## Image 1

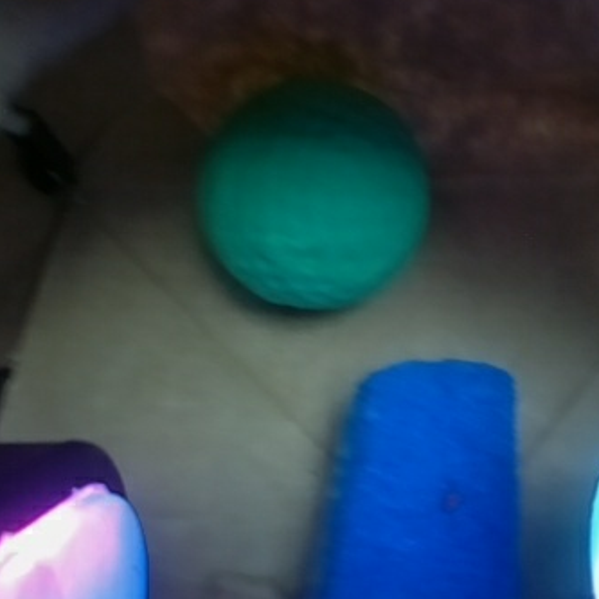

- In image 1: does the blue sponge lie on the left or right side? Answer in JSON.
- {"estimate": "right"}
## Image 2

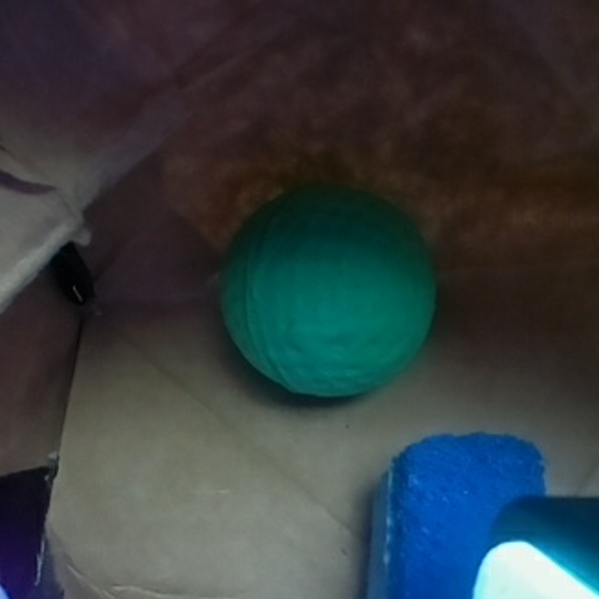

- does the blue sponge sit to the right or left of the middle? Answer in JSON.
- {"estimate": "right"}
